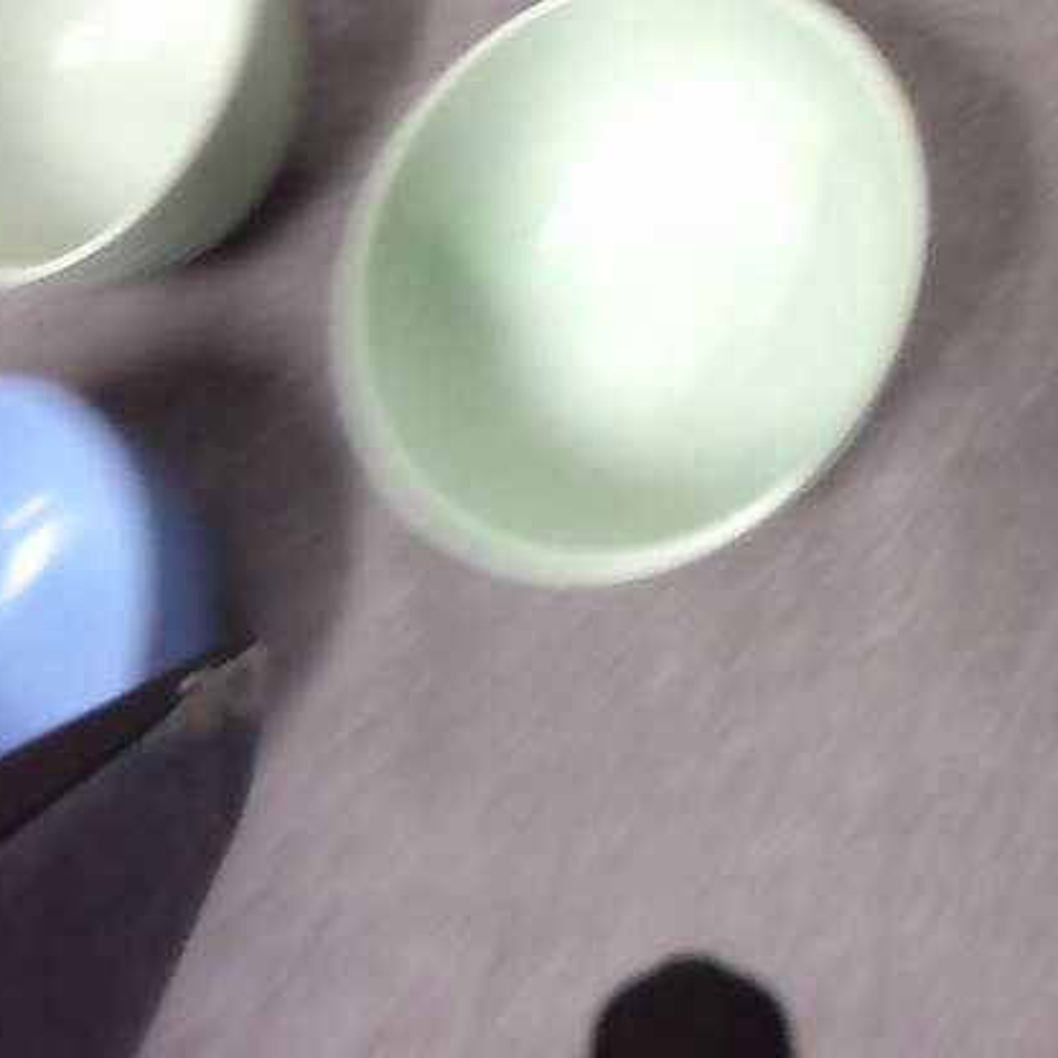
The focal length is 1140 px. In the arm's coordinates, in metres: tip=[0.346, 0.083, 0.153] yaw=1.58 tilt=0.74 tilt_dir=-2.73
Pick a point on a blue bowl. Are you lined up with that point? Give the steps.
Blue bowl: pixel (29, 563)
Spot straight below the gripper: (876, 733)
Error right in the picture ≈ -0.257 m
Error up in the picture ≈ 0.051 m
Picture right, in the arm's axes = (cos(yaw), sin(yaw)) = (cos(1.58), sin(1.58)) = (-0.009, 1.000)
Picture up, in the arm's axes = (-sin(yaw), cos(yaw)) = (-1.000, -0.009)
Move = error right * picture right + error up * picture up = -0.257 * (-0.009, 1.000) + 0.051 * (-1.000, -0.009) = (-0.049, -0.257) m
New position = tip + move = (0.346, 0.083) + (-0.049, -0.257) = (0.297, -0.174) m
Distance to move = sqrt((-0.049)^2 + (-0.257)^2) = 0.262 m
Lined up (within 0.02 m)? 0.262 >= 0.02, so no
